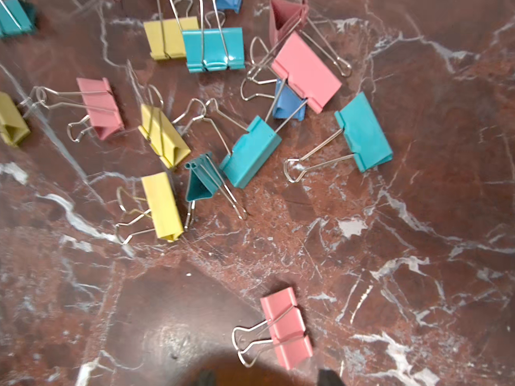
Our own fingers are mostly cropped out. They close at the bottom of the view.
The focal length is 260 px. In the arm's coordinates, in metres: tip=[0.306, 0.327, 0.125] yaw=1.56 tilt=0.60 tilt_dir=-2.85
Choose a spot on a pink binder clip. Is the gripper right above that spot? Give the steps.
Pink binder clip: at (291, 341)
Going straight down, the gripper lands at: (295, 316)
Offset right in the image ≈ -0.003 m
Offset up in the image ≈ -0.019 m
Image right, in the arm's axes = (cos(yaw), sin(yaw)) = (cos(1.56), sin(1.56)) = (0.011, 1.000)
Image up, in the arm's axes = (-sin(yaw), cos(yaw)) = (-1.000, 0.011)
Move = offset right × image right + offset up × image up = -0.003 × (0.011, 1.000) + (-0.019) × (-1.000, 0.011) = (0.019, -0.003) m
New position = tip + move = (0.306, 0.327) + (0.019, -0.003) = (0.325, 0.324) m
Distance to move = √(0.019² + (-0.003)²) = 0.019 m
Lined up (within 0.02 m)? 0.019 < 0.02, so yes
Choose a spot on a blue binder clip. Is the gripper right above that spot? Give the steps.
Blue binder clip: at (368, 144)
Going straight down, the gripper lands at: (295, 316)
Offset right in the image ≈ 0.058 m
Offset up in the image ≈ 0.124 m
Image right, in the arm's axes = (cos(yaw), sin(yaw)) = (cos(1.56), sin(1.56)) = (0.011, 1.000)
Image up, in the arm's axes = (-sin(yaw), cos(yaw)) = (-1.000, 0.011)
Move = offset right × image right + offset up × image up = 0.058 × (0.011, 1.000) + 0.124 × (-1.000, 0.011) = (-0.123, 0.059) m
New position = tip + move = (0.306, 0.327) + (-0.123, 0.059) = (0.183, 0.386) m
Distance to move = √((-0.123)² + 0.059²) = 0.136 m
Lined up (within 0.02 m)? 0.136 ≥ 0.02, so no
